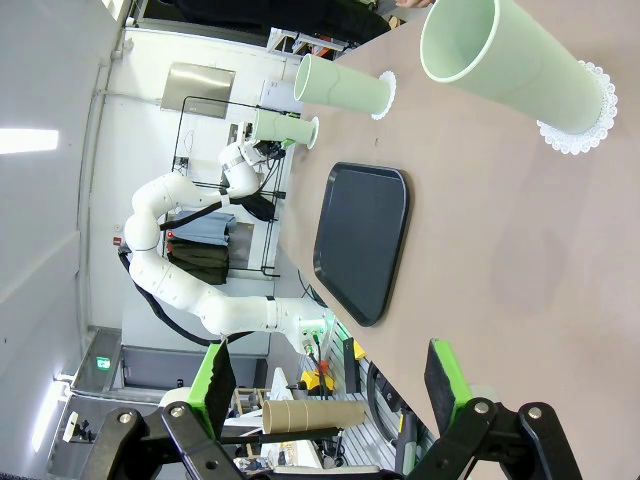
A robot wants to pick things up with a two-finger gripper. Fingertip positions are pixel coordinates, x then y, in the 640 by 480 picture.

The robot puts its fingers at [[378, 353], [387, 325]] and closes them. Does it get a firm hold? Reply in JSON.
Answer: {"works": false, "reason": "misses"}

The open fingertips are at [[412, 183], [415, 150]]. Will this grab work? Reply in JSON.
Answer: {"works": false, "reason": "finger_hits_object"}

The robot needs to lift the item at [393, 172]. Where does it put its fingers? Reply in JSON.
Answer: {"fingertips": [[383, 186], [387, 157]]}

